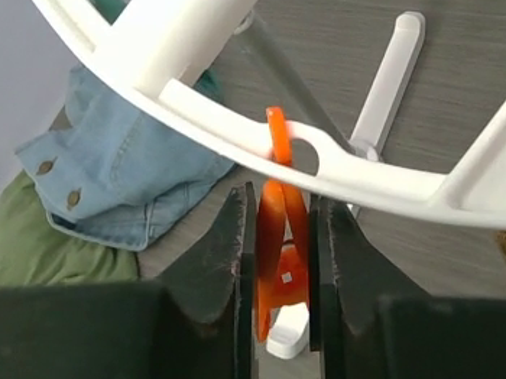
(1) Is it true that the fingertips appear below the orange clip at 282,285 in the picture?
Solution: no
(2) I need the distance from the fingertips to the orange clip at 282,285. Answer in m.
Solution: 0.028 m
